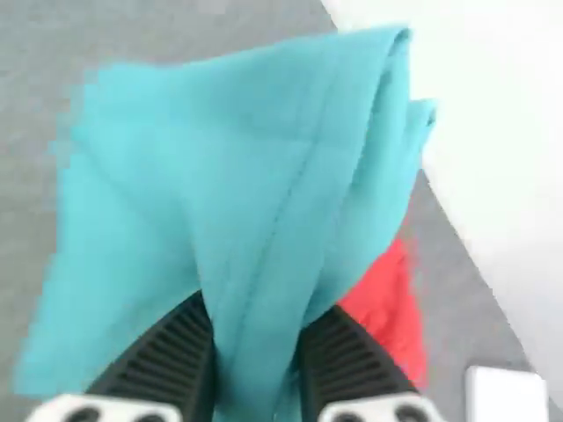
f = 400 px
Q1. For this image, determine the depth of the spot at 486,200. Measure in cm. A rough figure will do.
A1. That's 31 centimetres.

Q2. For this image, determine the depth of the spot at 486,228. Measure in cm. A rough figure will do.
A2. That's 32 centimetres.

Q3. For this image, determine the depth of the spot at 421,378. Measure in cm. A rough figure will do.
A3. That's 28 centimetres.

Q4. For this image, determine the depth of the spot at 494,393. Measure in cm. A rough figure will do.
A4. That's 28 centimetres.

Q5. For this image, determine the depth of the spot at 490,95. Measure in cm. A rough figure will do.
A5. That's 26 centimetres.

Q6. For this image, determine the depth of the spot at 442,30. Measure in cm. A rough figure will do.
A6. That's 26 centimetres.

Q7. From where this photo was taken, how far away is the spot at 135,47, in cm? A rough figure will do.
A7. The camera is 29 centimetres from the spot at 135,47.

